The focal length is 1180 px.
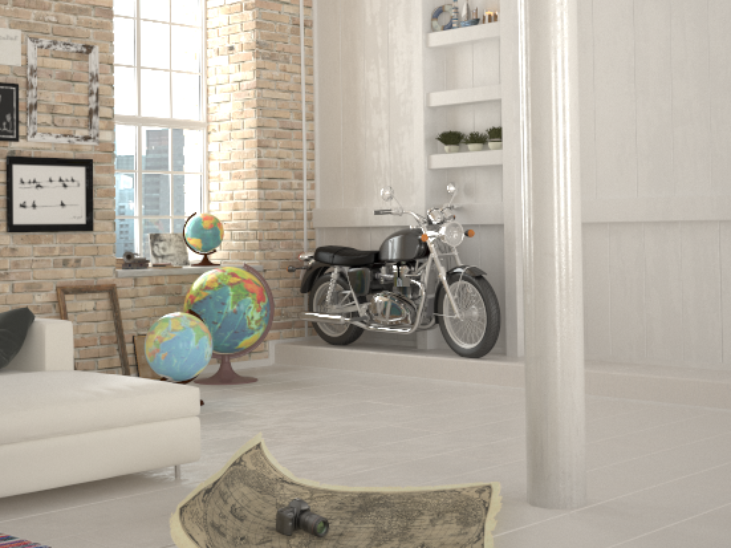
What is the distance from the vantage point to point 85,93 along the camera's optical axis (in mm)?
8638

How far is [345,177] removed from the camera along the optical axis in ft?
33.4

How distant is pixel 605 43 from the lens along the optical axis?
27.4 feet

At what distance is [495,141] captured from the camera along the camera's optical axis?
8945mm

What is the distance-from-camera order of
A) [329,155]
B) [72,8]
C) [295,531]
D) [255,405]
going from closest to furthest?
[295,531]
[255,405]
[72,8]
[329,155]

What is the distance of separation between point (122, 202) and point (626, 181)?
4093mm

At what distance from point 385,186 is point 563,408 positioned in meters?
4.32

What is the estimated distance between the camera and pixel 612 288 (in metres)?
8.42

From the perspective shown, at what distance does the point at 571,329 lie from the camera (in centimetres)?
478

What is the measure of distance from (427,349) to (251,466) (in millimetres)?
4538

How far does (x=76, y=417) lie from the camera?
494 centimetres

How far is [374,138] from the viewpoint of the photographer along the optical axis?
32.5 feet

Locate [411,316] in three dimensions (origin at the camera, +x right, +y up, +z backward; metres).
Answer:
(0.35, -0.32, -9.10)

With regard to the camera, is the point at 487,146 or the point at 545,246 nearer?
the point at 545,246

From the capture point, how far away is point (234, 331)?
342 inches

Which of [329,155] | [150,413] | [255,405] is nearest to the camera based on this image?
[150,413]

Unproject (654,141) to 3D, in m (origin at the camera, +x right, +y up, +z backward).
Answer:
(1.98, 0.91, -8.14)

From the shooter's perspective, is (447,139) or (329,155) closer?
(447,139)

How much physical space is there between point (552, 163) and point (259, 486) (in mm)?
1768

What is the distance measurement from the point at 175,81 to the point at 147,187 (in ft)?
3.19

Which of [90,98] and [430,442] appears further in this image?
[90,98]

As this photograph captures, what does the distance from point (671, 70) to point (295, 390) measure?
340 cm

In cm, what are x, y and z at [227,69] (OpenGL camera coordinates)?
(-119, 177, -1010)
